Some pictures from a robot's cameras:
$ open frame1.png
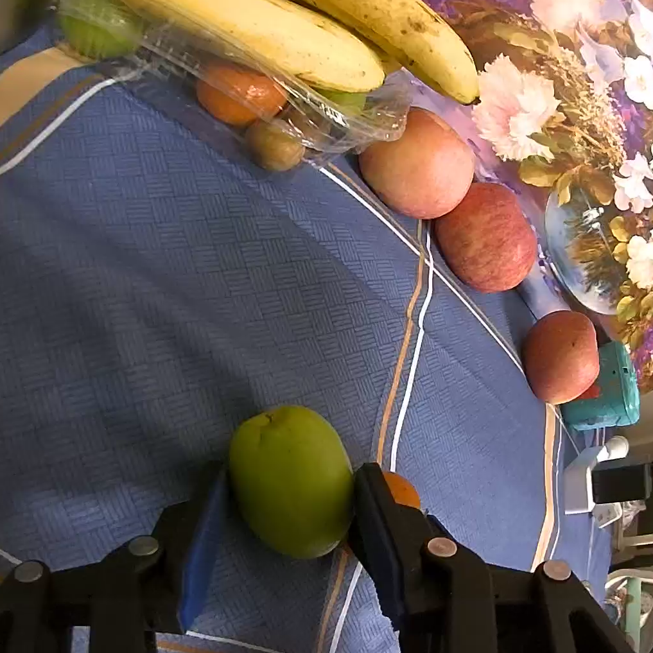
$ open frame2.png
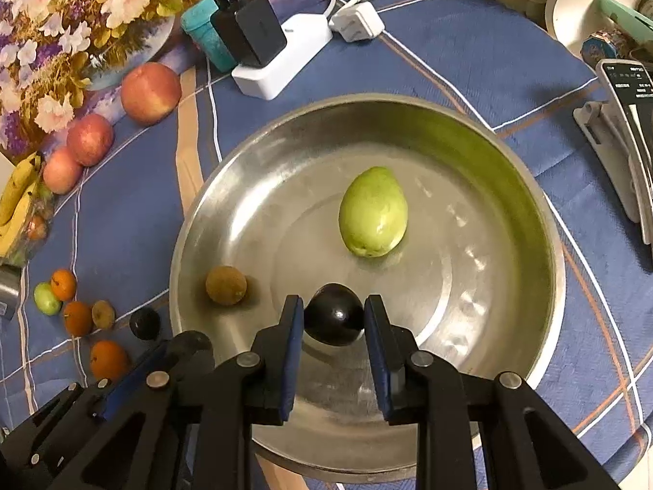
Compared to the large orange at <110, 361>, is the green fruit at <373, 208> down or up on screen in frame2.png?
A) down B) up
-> B) up
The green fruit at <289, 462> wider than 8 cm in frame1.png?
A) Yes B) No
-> B) No
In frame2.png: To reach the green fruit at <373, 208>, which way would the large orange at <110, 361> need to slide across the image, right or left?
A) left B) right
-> B) right
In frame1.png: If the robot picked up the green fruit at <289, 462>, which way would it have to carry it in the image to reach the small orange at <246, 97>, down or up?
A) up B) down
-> A) up
